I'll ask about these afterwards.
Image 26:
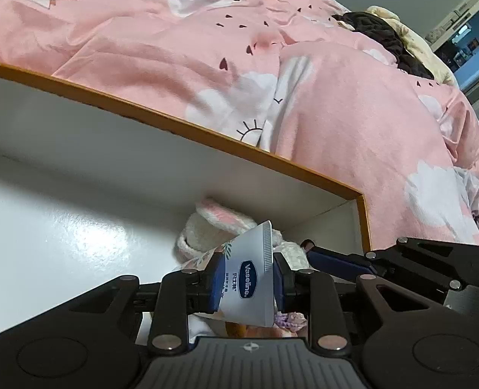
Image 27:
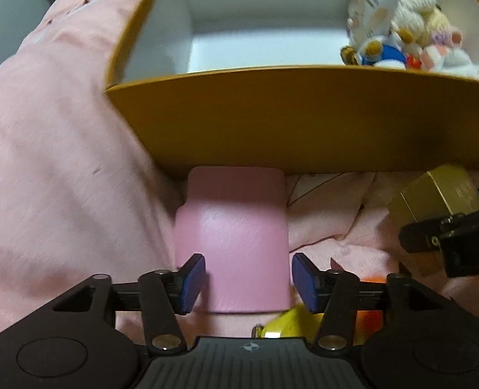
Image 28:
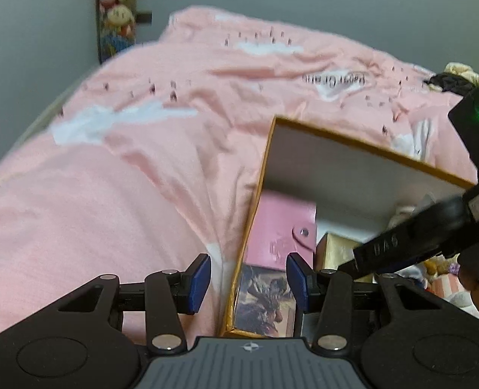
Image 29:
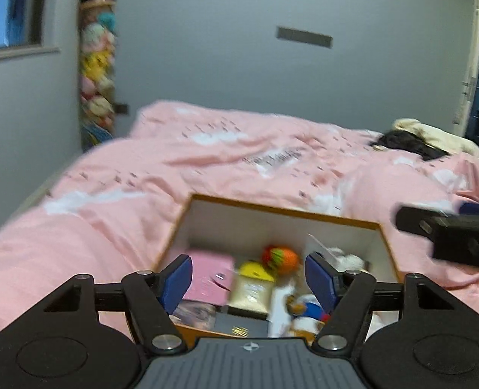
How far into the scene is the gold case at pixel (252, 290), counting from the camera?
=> around 36.2 cm
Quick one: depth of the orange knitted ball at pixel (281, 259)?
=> around 40.8 cm
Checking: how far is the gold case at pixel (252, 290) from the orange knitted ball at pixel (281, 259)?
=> around 7.3 cm
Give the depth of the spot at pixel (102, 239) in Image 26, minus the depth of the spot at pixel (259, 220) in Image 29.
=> -21.3 cm
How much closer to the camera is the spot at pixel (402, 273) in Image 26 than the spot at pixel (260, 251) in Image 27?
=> 3.9 cm
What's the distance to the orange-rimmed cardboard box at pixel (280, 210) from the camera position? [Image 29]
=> around 40.6 cm
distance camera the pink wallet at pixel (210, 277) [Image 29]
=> around 40.3 cm
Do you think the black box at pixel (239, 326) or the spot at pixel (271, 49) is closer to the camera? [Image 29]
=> the black box at pixel (239, 326)
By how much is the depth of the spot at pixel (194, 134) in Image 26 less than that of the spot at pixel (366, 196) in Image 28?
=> 18.2 cm
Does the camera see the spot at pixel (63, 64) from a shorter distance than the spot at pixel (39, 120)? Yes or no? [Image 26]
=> no
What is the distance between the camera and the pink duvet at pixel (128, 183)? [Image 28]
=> around 21.5 cm
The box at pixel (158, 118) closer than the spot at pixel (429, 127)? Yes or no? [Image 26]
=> yes
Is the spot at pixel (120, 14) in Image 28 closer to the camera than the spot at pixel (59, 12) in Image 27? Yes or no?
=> no
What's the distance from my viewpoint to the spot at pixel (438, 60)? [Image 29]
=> around 170.5 cm
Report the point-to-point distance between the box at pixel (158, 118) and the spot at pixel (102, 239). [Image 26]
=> around 12.3 cm
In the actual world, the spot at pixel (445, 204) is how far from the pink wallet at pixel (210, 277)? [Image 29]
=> around 42.4 cm
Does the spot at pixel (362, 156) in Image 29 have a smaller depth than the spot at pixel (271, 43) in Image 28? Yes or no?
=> no
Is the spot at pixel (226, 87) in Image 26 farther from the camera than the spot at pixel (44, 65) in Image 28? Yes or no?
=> no
